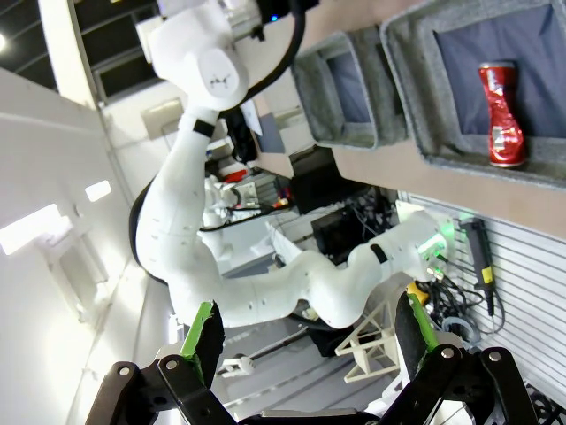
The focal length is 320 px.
Operator: I'm wondering how far the surface at x=497, y=81 is from the surface at x=17, y=276. Use feet. Just the number.
Robot: 7.9
Operator: Check whether the distance from the camera to the surface at x=123, y=99 is below 8 ft.
Robot: No
Operator: Relative to the camera, is the surface at x=176, y=114 farther off than the surface at x=497, y=81?
Robot: Yes
Operator: Give an estimate of the distance between the surface at x=123, y=99 and the surface at x=73, y=294. Use feet. Just the number.
Robot: 14.3
Operator: Depth of the surface at x=73, y=294 from the viewer? Use feet. Just the number.
Robot: 7.4
Operator: Where along the depth axis is the surface at x=439, y=213, counting from the camera? Use feet. Just the number.
Robot: 2.6
Operator: Compute the depth of the surface at x=278, y=104 in camera coordinates. Use feet. Just the number.
Robot: 5.8
Operator: What depth would a depth sensor at the camera report for the surface at x=17, y=276? Use feet. Just the number.
Robot: 5.2
